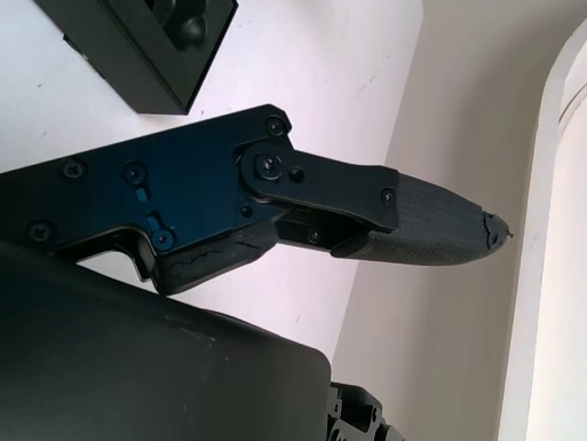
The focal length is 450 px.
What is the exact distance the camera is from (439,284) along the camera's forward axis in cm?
76.5

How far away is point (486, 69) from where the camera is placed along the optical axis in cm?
90.0

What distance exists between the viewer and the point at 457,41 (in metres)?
0.94

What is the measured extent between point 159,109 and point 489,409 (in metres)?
0.65

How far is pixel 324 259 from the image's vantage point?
637 mm

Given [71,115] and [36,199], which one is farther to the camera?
[71,115]

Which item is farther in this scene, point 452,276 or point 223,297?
point 452,276

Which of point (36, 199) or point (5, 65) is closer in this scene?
point (36, 199)

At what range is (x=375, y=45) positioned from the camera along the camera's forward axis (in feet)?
2.33

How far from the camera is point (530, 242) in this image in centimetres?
63.8

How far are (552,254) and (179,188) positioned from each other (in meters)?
0.79

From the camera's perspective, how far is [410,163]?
88.7cm

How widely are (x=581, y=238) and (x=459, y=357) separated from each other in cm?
28.2

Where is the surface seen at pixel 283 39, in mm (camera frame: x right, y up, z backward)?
(-10, 168, -425)

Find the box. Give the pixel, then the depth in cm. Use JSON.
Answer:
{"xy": [135, 21], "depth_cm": 20.7}

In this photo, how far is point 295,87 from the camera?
0.46m

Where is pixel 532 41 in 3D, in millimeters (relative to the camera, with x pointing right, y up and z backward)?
(467, 348, -881)

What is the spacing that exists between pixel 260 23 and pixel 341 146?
26.6 centimetres
